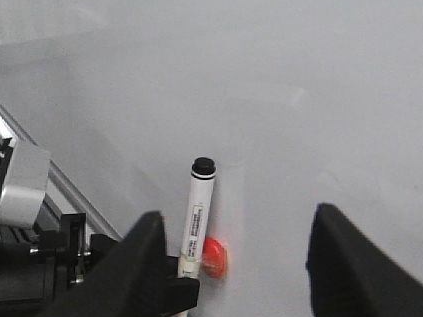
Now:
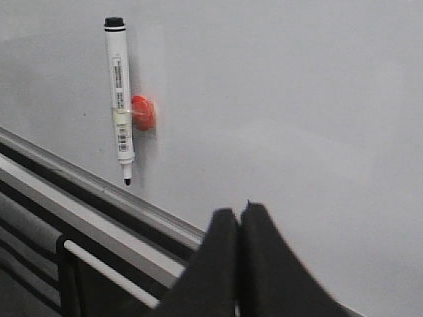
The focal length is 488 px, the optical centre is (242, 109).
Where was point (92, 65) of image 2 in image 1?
[163, 174]
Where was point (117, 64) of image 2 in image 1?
[197, 212]
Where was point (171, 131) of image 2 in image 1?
[244, 286]
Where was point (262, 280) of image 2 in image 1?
on the gripper
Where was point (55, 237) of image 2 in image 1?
hidden
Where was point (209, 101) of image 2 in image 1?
[295, 286]
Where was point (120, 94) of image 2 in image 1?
[193, 242]
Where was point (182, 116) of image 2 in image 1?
[259, 280]
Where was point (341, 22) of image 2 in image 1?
out of view
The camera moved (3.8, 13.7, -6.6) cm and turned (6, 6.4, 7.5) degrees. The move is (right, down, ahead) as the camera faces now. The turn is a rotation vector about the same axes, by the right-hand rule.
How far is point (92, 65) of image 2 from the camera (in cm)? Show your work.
Match in image 1: (163, 174)
Lens distortion: small
Corrected for the turn = (163, 174) rotated by (-6, -6.4, -7.5) degrees = (117, 243)
Parallax in y = 243 - 65 = 178 px
Pixels from centre = 243 - 109 = 134 px
Depth = (focal length · move down - pixels from centre · move ahead) / parallax = (488 · 13.7 - 134 · (-6.6)) / 178 = (6685.6 - (-884.4)) / 178 = 7570 / 178 = 42.5 cm
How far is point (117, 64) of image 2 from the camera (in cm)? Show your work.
Match in image 1: (197, 212)
Lens distortion: small
Corrected for the turn = (197, 212) rotated by (-6, -6.4, -7.5) degrees = (157, 278)
Parallax in y = 278 - 64 = 214 px
Pixels from centre = 278 - 109 = 169 px
Depth = (focal length · move down - pixels from centre · move ahead) / parallax = (488 · 13.7 - 169 · (-6.6)) / 214 = (6685.6 - (-1115.4)) / 214 = 7801 / 214 = 36.5 cm
